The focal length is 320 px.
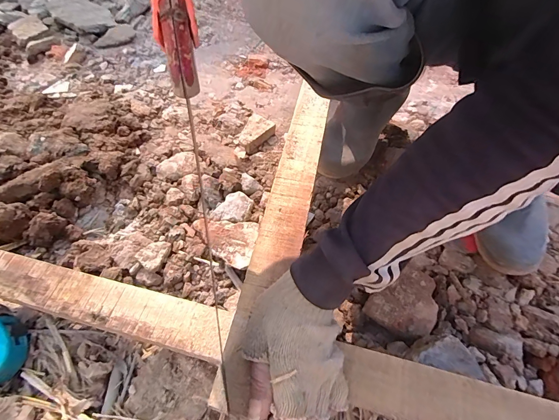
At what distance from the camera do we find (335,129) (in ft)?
1.92

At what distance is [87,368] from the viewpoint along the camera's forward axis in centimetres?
41.9

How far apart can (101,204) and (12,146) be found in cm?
22.4

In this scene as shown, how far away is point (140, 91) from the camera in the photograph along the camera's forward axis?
741 millimetres

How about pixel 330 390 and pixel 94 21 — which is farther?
pixel 94 21

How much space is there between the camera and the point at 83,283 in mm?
386

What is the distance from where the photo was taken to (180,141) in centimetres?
63.7

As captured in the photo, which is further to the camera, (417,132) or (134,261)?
(417,132)

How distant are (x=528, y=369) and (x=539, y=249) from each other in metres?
0.16

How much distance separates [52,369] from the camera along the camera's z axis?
41.7 centimetres

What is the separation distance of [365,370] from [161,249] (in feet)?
1.07

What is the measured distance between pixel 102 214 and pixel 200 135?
0.24 metres

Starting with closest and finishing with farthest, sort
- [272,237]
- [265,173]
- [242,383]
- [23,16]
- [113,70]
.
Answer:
[242,383] < [272,237] < [265,173] < [113,70] < [23,16]

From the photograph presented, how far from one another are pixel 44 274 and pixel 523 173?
0.50 metres

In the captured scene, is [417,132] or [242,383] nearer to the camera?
[242,383]

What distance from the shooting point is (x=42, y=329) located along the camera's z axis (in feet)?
1.42

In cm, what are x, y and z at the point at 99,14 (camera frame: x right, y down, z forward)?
(-51.9, -56.2, 88.7)

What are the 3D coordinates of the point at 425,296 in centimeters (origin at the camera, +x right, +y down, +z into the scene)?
(18.9, 11.3, 42.8)

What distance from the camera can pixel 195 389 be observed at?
0.37 meters

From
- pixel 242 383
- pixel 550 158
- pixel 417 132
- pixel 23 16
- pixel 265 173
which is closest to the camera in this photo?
pixel 550 158

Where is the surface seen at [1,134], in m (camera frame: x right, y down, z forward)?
(-0.553, -0.150, 0.601)

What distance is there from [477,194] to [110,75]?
0.85 m

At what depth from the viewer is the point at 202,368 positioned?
14.52 inches
